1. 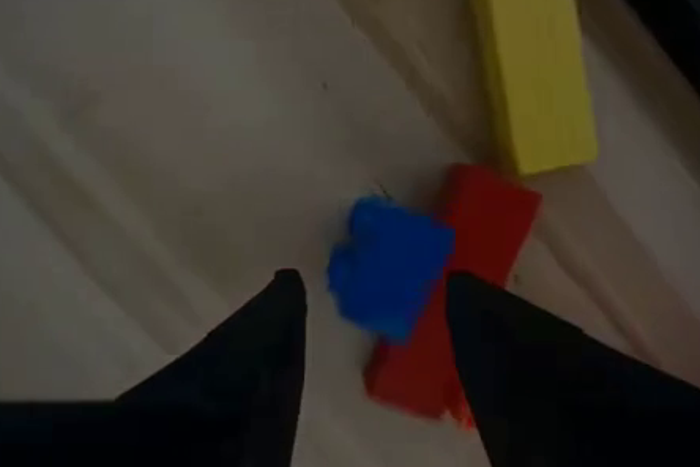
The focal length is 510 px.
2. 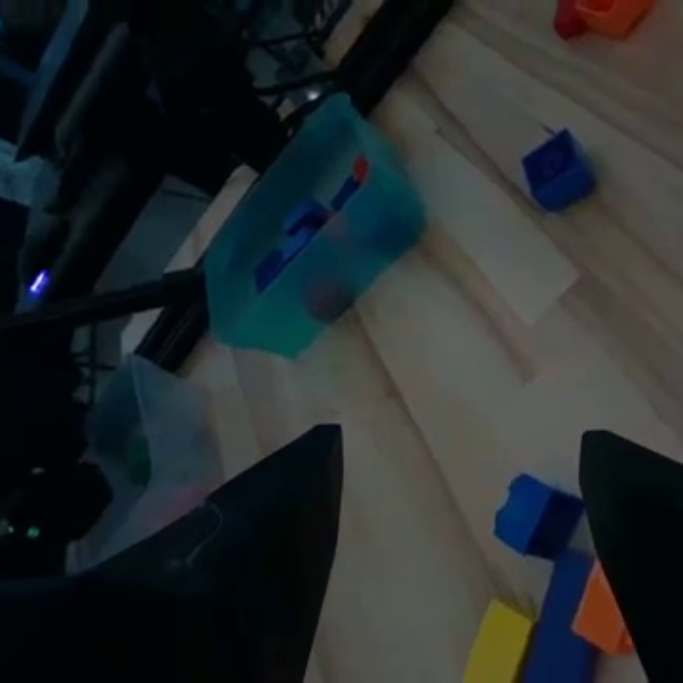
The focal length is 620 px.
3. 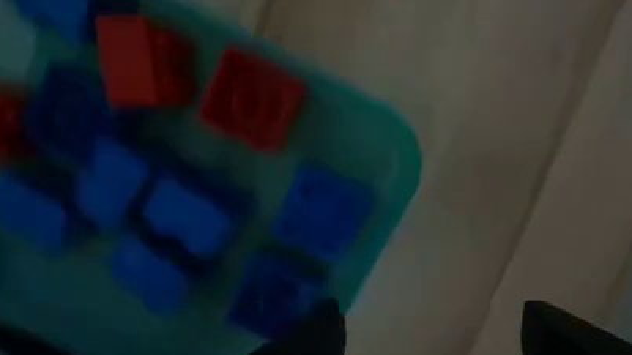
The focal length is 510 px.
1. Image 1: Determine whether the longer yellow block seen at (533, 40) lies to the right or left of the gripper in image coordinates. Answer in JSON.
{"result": "right"}
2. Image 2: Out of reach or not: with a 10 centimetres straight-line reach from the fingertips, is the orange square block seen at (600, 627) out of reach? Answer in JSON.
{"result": true}
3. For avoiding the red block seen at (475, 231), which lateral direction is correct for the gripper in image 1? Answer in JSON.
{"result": "left"}
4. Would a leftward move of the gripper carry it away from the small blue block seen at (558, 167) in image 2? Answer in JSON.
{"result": true}
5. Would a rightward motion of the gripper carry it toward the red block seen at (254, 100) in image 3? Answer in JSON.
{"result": false}
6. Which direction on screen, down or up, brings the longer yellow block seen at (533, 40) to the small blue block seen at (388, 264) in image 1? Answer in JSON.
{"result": "down"}
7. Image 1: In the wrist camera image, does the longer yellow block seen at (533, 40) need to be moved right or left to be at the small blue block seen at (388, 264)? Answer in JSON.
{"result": "left"}
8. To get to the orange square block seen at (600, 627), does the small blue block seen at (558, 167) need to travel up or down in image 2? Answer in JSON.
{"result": "down"}
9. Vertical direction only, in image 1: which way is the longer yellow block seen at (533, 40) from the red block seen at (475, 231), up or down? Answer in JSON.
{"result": "up"}
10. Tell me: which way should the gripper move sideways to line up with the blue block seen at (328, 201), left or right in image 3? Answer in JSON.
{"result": "left"}
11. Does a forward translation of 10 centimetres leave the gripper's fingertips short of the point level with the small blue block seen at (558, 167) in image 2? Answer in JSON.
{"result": true}
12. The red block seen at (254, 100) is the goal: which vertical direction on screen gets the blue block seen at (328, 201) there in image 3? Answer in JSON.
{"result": "up"}
